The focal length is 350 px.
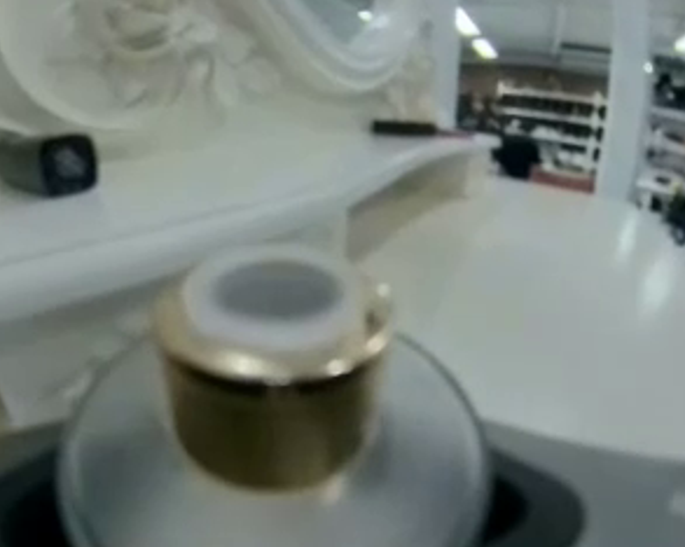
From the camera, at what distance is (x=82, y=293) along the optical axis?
0.06 m

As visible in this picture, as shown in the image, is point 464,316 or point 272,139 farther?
point 272,139

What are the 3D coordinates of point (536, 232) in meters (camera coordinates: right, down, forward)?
(0.226, -0.044, 0.400)

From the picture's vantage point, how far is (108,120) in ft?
0.49

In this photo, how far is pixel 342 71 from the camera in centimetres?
32.0

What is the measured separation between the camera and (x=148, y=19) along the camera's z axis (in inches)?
5.32

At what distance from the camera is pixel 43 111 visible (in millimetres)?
115

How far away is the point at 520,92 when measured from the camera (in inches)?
184.00

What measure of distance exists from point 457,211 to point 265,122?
0.921 feet

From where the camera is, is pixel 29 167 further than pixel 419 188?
No

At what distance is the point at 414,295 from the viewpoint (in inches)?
9.69

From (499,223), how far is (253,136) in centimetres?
30.8

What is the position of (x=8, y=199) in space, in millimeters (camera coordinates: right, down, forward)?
(-112, -23, 84)

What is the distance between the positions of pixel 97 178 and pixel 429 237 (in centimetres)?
30.6

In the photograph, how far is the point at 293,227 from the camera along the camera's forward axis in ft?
0.38

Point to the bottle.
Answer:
(277, 447)

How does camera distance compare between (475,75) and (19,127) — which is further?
(475,75)

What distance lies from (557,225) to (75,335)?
50.7 cm
